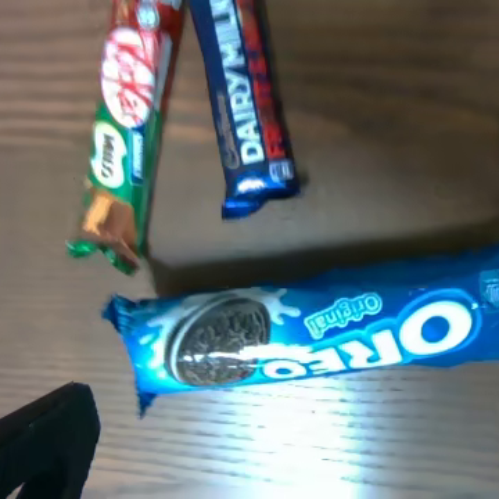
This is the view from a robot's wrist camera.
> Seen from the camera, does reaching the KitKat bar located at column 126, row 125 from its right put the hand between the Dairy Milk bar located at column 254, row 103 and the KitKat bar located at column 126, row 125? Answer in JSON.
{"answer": "yes"}
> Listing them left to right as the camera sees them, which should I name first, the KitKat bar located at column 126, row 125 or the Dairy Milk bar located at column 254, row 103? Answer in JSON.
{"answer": "the KitKat bar"}
